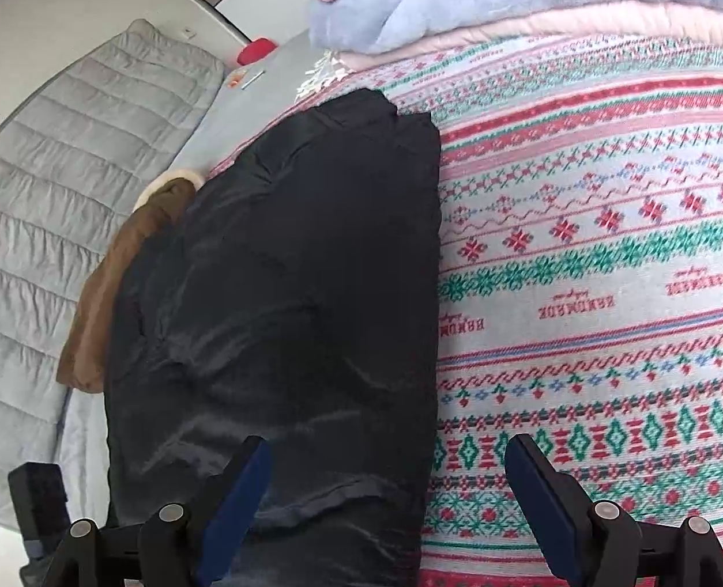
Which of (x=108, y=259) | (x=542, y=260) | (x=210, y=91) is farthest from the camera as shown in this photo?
(x=210, y=91)

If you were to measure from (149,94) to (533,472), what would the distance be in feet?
4.82

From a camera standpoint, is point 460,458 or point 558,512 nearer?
point 558,512

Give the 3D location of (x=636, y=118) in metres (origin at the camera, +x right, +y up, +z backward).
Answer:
(0.189, 0.136, -0.175)

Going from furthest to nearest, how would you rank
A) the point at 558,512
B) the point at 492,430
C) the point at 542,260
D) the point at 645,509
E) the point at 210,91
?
the point at 210,91 → the point at 542,260 → the point at 492,430 → the point at 645,509 → the point at 558,512

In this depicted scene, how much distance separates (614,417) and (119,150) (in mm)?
1254

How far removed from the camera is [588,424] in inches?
5.24

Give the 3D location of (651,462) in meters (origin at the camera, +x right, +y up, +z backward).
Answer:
(0.129, -0.071, -0.106)

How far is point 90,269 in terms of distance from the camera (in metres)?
0.71

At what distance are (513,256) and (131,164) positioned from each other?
1125mm

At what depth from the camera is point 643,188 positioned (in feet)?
0.52

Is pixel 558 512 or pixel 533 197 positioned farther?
pixel 533 197

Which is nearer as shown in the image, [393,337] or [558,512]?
[558,512]

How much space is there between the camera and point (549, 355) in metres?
0.16

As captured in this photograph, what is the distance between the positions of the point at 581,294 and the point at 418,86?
297 mm

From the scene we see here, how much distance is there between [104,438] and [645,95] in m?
0.79

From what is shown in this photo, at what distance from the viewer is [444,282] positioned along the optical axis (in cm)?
21.9

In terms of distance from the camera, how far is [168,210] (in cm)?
59.4

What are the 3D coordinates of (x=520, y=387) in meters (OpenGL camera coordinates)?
(0.080, -0.046, -0.162)

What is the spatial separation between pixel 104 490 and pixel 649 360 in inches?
25.59

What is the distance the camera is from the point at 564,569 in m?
0.05

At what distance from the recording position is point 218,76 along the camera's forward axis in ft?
4.15

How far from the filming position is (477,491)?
14.9 centimetres
